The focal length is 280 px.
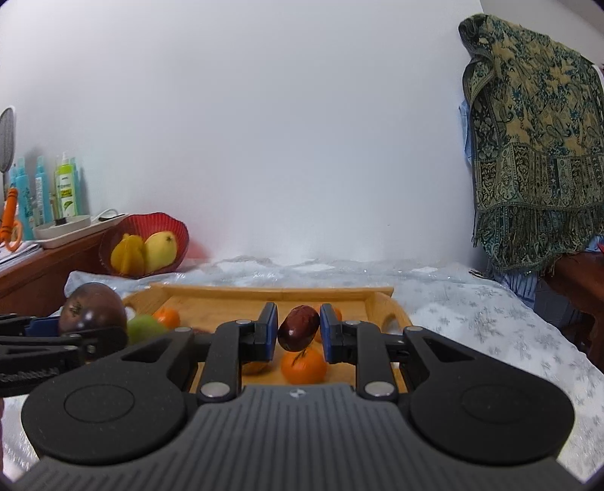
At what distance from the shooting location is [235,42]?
57.3cm

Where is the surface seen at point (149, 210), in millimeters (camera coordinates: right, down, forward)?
(-422, -86, 708)

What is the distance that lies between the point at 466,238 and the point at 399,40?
21.29 inches

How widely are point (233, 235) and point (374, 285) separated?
393 millimetres

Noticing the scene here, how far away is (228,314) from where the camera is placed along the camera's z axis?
14.33 inches

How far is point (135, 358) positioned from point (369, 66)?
0.709 m

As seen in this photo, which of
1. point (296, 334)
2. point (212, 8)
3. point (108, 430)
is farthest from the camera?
point (212, 8)

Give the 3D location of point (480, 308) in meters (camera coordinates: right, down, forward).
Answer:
(0.275, 0.101, 0.354)

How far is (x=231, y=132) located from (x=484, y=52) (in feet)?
2.206

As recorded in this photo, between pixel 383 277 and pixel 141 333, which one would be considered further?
pixel 383 277

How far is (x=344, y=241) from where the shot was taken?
0.686 meters

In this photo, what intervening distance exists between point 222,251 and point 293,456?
711 mm

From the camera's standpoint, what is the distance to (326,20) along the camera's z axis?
54.0cm

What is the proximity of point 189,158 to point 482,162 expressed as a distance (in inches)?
28.91

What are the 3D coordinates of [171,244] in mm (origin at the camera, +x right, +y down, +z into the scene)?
(-260, 7, 532)

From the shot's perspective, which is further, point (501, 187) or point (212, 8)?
point (212, 8)

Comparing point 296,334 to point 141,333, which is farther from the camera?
point 141,333

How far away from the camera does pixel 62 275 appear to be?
1.397ft

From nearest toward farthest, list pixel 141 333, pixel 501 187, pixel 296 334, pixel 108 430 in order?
pixel 108 430 → pixel 296 334 → pixel 141 333 → pixel 501 187

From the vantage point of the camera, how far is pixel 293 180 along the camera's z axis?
659mm

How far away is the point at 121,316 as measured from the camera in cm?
17.4

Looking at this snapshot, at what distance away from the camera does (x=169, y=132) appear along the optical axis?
25.49 inches

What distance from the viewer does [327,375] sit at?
24.3 cm
